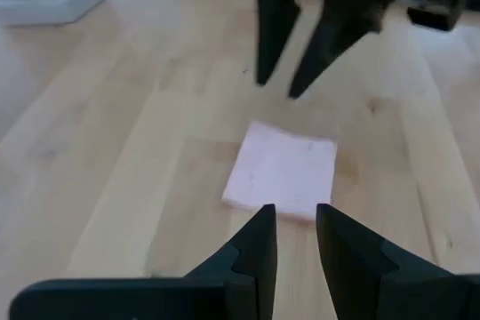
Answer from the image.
1. The white plant pot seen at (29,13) is on the left or the right of the end effector?
Looks like left.
2. Could you estimate how far the white plant pot is from the camera (meters)?
I'd say 0.300 m.
3. Should the arm shift up or down, in the image from its camera, to be aimed at the white plant pot?
That's a move up.
